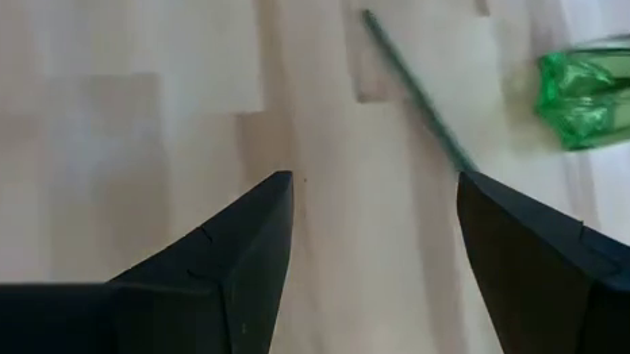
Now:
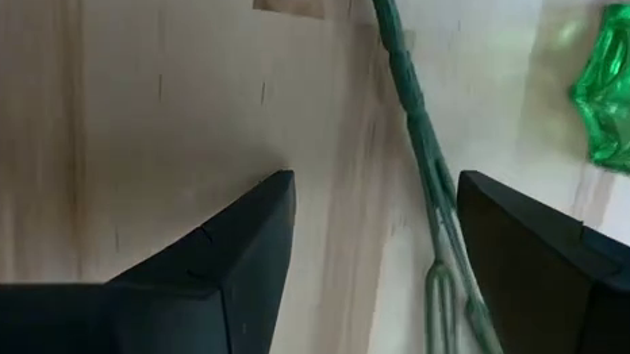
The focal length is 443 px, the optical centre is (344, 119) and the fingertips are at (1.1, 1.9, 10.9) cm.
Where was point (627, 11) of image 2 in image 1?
[552, 58]
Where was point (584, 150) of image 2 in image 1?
[558, 144]
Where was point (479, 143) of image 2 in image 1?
[489, 150]
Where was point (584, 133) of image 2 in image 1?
[553, 133]
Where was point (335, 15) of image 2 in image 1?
[393, 98]
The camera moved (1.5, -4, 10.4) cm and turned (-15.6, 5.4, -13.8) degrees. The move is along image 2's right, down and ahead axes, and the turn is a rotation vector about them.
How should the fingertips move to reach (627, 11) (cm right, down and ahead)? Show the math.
Match in image 1: (552, 58)
Lens distortion: small
With the camera's turn undone = (552, 58) rotated by (15.6, -5.4, 13.8) degrees = (537, -17)
Shift in x = 537 - 627 = -90 px
Pixels from centre = 537 - 344 = 193 px
Depth = (focal length · move right - pixels from centre · move ahead) / shift = (443 · 1.5 - 193 · 10.4) / (-90) = (664.5 - 2007.2) / (-90) = -1342.7 / (-90) = 14.9 cm
Right of the camera ≈ 9.7 cm
Down from the camera ≈ -3.7 cm
From the fingertips = (right, down, depth) - fingertips = (9.7, -3.7, 14.9) - (1.1, 1.9, 10.9) = (8.6, -5.6, 4.0) cm
Between the fingers? no
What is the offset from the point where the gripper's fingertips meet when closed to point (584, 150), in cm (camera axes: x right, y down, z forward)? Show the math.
Match in image 1: (558, 144)
Lens distortion: small
With the camera's turn undone = (558, 144) rotated by (15.6, -5.4, 13.8) degrees = (513, 69)
Shift in y = 69 - 150 = -81 px
Pixels from centre = 69 - 119 = -50 px
Depth = (focal length · move down - pixels from centre · move ahead) / shift = (443 · (-4) - (-50) · 10.4) / (-81) = (-1772 - (-520)) / (-81) = -1252 / (-81) = 15.5 cm
Right of the camera ≈ 8.6 cm
Down from the camera ≈ 1.1 cm
From the fingertips = (right, down, depth) - fingertips = (8.6, 1.1, 15.5) - (1.1, 1.9, 10.9) = (7.5, -0.8, 4.6) cm
Between the fingers? no
